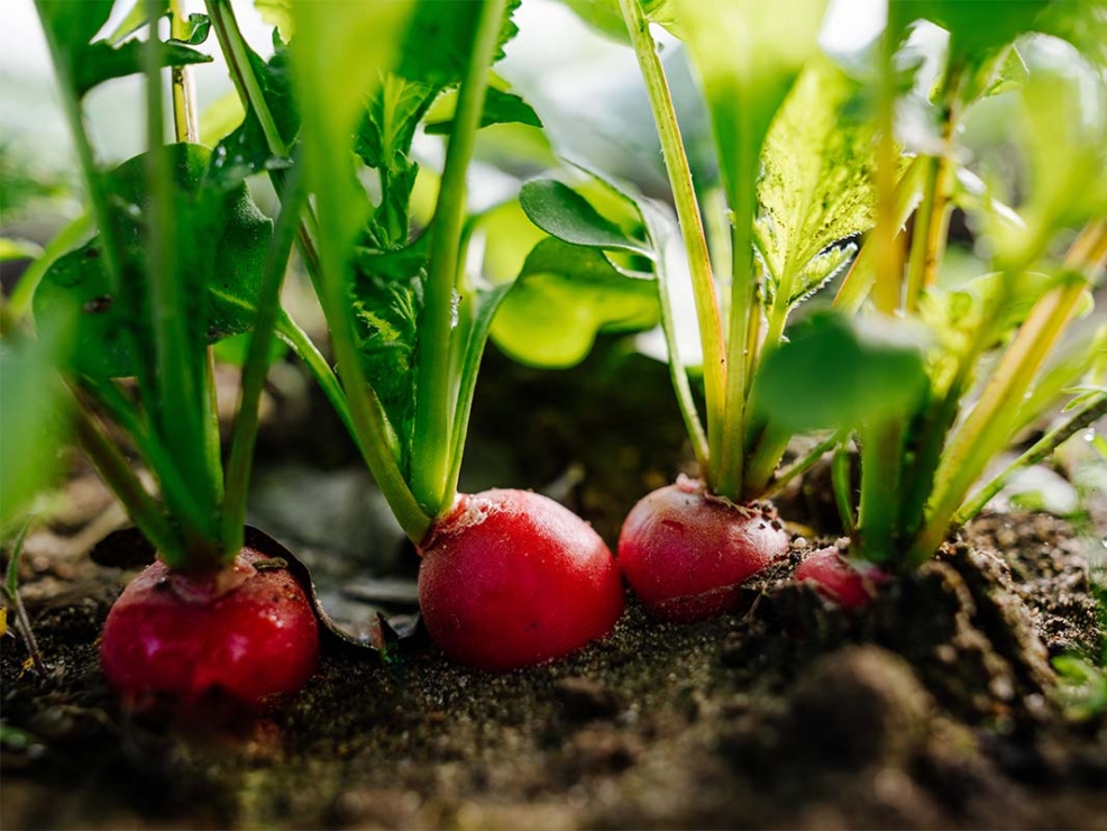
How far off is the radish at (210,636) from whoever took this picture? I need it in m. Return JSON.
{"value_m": 0.161}
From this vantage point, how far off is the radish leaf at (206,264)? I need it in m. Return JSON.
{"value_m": 0.162}
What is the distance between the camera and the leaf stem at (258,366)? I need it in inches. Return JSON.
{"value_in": 6.3}
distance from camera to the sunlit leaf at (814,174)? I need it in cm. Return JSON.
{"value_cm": 16.6}
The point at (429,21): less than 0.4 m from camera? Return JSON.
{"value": true}
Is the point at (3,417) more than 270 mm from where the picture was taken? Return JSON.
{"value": false}
